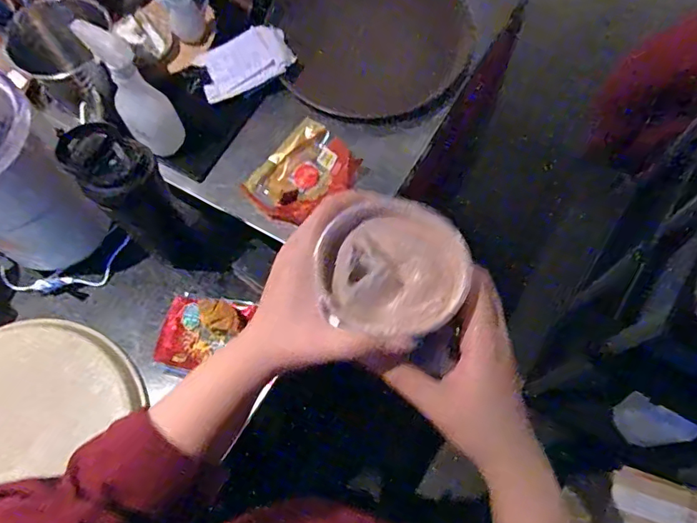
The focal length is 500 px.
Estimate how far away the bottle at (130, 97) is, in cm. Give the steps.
Edge pixels: (80, 19), (171, 156)
Real size ≈ 24.1 cm
Size in pixels = sqrt((171 - 80)^2 + (156 - 19)^2) = 164 px
Distance from the camera = focal length * real size / size in pixels = 500 * 24.1 / 164 = 73.5 cm
